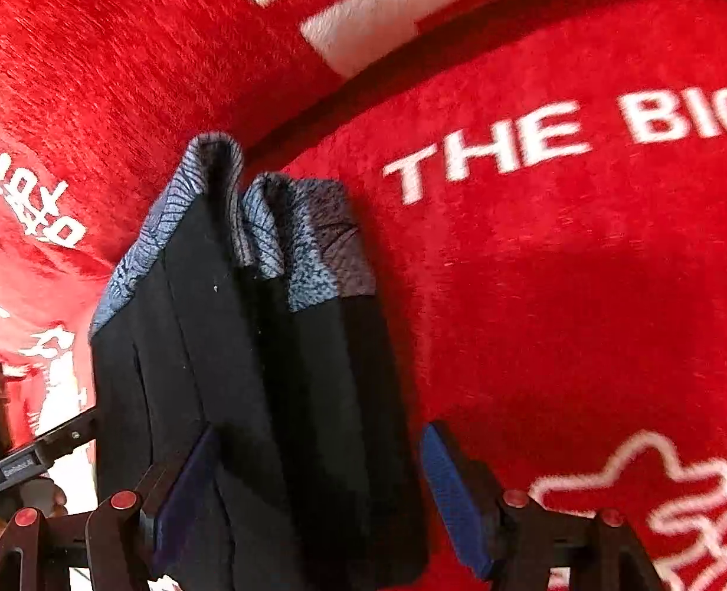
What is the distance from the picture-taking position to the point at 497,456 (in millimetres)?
124

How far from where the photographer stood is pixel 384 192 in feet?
0.547

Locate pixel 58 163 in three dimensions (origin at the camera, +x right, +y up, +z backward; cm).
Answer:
(-19.9, 9.7, -16.8)

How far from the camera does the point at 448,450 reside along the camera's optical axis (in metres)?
0.101

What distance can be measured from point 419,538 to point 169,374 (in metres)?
0.138

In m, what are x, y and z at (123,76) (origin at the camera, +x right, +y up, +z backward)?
(-0.115, 0.116, -0.130)

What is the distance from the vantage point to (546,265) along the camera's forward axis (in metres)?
0.124

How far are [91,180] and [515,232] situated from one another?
0.254 m

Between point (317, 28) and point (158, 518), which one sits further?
point (317, 28)

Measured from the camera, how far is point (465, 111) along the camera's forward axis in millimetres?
147

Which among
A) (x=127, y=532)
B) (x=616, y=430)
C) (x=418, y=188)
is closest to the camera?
(x=127, y=532)

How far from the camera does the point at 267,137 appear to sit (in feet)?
0.691

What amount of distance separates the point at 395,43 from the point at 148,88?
0.124 metres

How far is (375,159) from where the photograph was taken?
17.1 centimetres

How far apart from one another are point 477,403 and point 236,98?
18.1 cm

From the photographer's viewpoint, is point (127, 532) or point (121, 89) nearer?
point (127, 532)

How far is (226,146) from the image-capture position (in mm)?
136

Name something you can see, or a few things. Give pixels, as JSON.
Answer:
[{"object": "pants", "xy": [268, 404]}]
